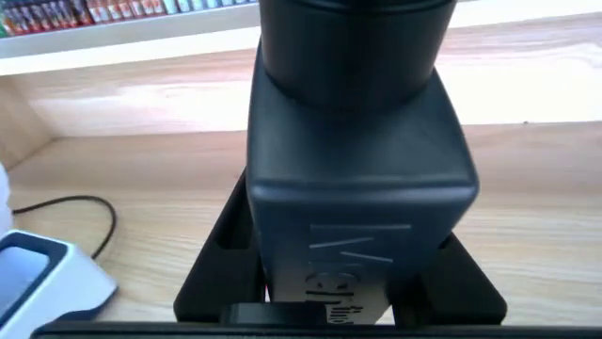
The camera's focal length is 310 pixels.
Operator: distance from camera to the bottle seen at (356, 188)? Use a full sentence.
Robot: The bottle seen at (356, 188) lies at roughly 0.052 m from the camera.
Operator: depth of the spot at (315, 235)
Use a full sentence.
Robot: The spot at (315, 235) appears at a camera distance of 0.060 m.
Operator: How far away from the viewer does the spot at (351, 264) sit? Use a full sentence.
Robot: The camera sees the spot at (351, 264) at a depth of 0.070 m.
